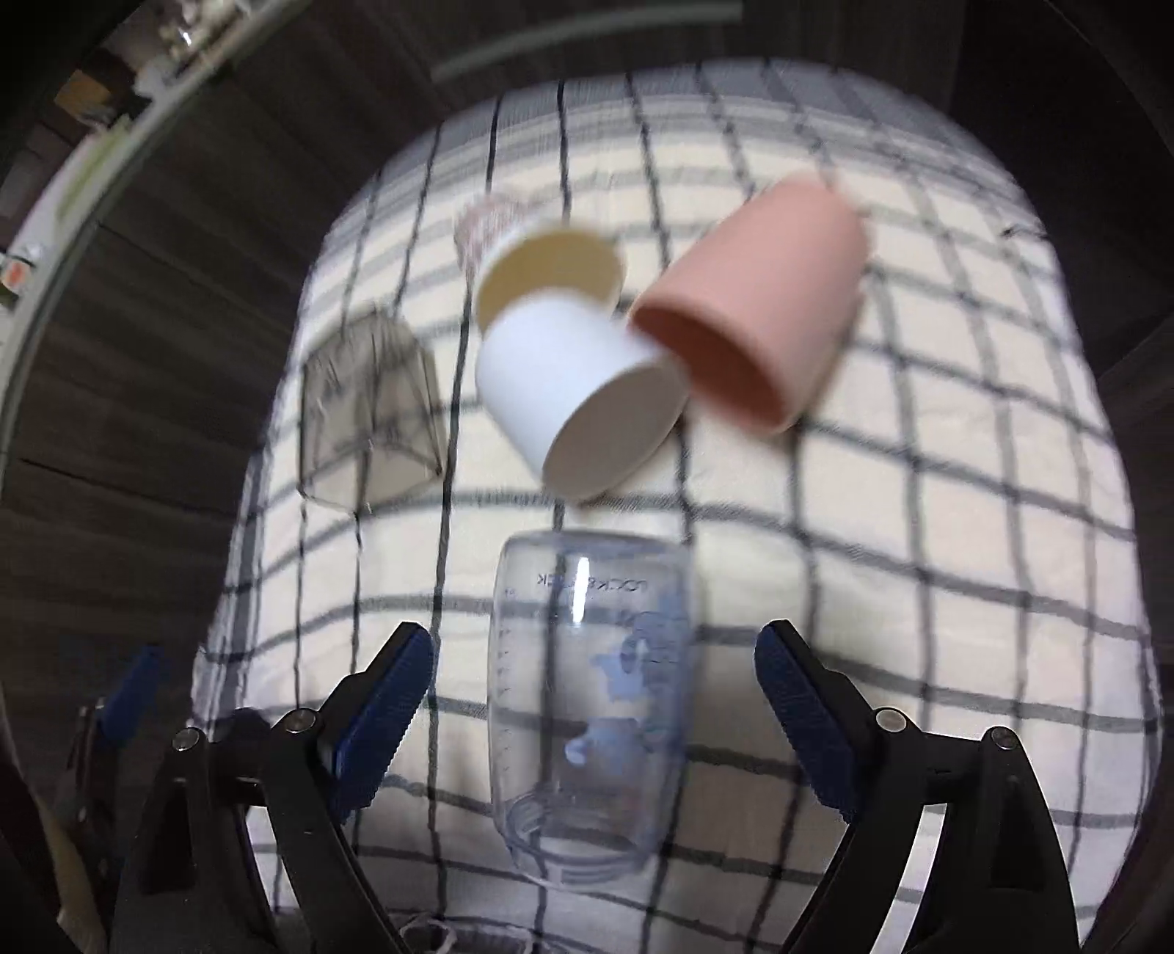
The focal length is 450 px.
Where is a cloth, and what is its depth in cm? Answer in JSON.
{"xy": [939, 525], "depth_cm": 15.3}
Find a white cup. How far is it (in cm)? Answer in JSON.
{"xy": [580, 392], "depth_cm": 13.6}
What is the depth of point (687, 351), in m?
0.170
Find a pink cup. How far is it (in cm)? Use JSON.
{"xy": [756, 310], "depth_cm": 12.4}
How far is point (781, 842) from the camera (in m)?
0.143
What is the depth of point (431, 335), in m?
0.249
